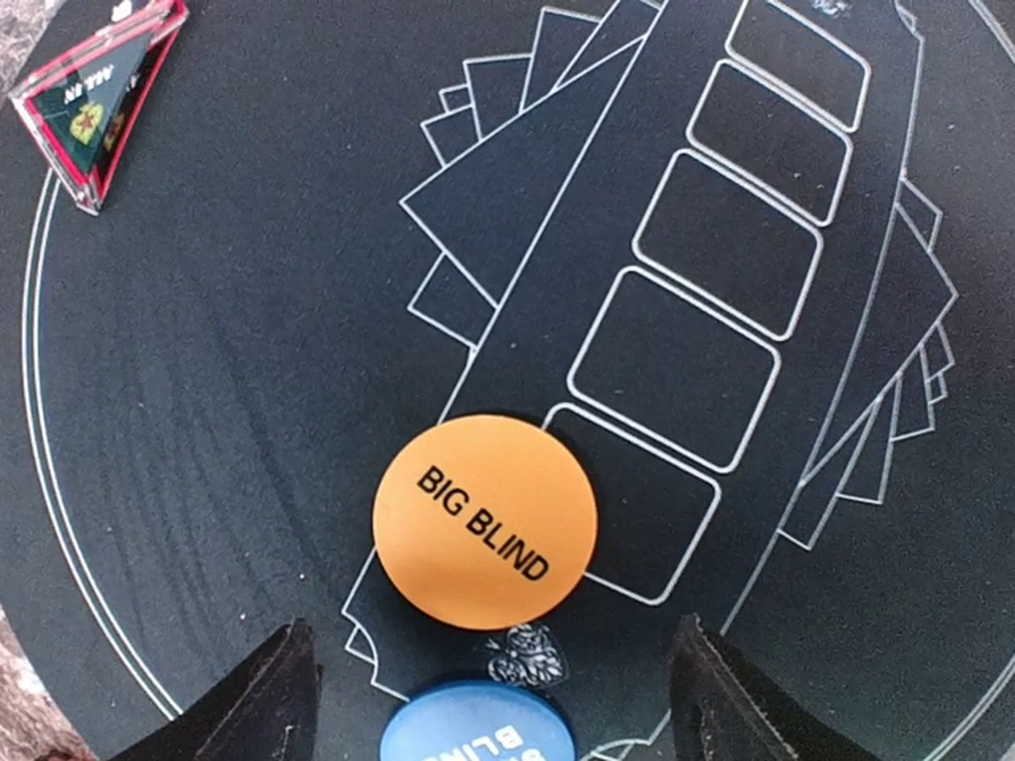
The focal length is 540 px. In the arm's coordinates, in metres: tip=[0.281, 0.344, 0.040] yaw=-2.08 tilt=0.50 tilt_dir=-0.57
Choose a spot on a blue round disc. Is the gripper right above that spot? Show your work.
Blue round disc: at (476, 726)
Where the gripper would land: (492, 618)
Gap right in the picture ≈ -0.004 m
Gap up in the picture ≈ -0.031 m
Picture right, in the arm's axes = (cos(yaw), sin(yaw)) = (cos(-2.08), sin(-2.08)) = (-0.487, -0.873)
Picture up, in the arm's axes = (-sin(yaw), cos(yaw)) = (0.873, -0.487)
Move = gap right · picture right + gap up · picture up = -0.004 · (-0.487, -0.873) + (-0.031) · (0.873, -0.487) = (-0.025, 0.019) m
New position = tip + move = (0.281, 0.344) + (-0.025, 0.019) = (0.256, 0.363) m
Distance to move = √((-0.025)² + 0.019²) = 0.031 m
Lined up (within 0.02 m)? 0.031 ≥ 0.02, so no
